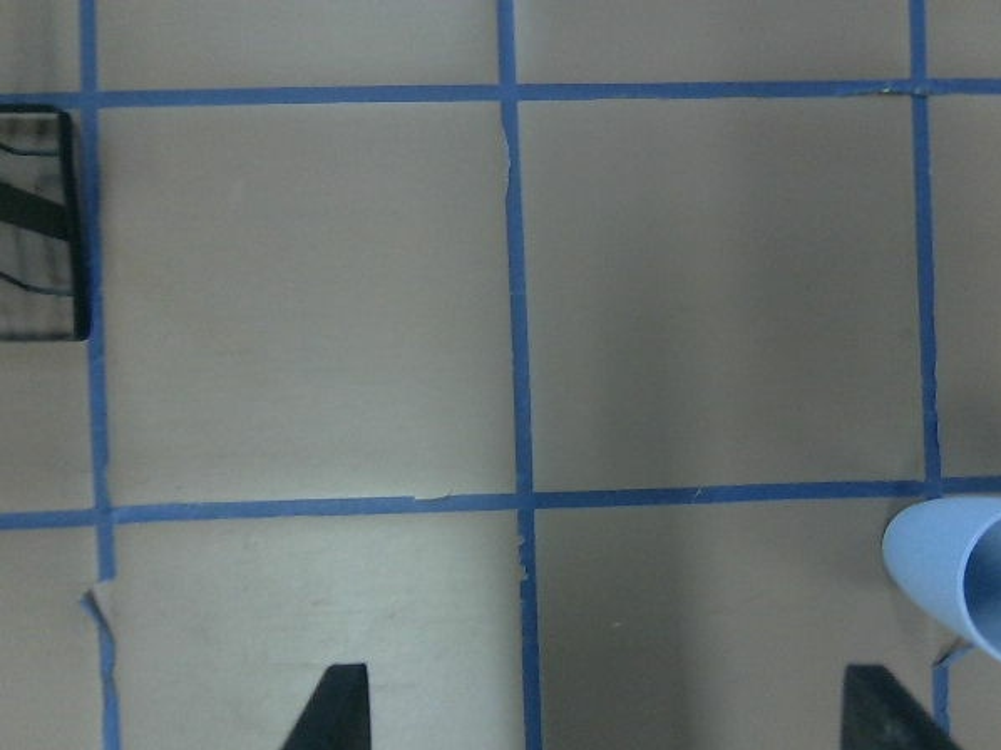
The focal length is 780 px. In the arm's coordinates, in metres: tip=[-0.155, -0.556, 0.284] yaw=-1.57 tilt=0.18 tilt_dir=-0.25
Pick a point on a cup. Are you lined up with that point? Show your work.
Cup: pixel (983, 561)
Spot straight below the gripper: (544, 534)
Error right in the picture ≈ 0.254 m
Error up in the picture ≈ -0.020 m
Picture right, in the arm's axes = (cos(yaw), sin(yaw)) = (cos(-1.57), sin(-1.57)) = (0.001, -1.000)
Picture up, in the arm's axes = (-sin(yaw), cos(yaw)) = (1.000, 0.001)
Move = error right × picture right + error up × picture up = 0.254 × (0.001, -1.000) + (-0.020) × (1.000, 0.001) = (-0.020, -0.254) m
Goal = tip + move = (-0.155, -0.556) + (-0.020, -0.254) = (-0.175, -0.810) m
Length of the move = √((-0.020)² + (-0.254)²) = 0.255 m
Lined up (within 0.02 m)? 0.255 ≥ 0.02, so no
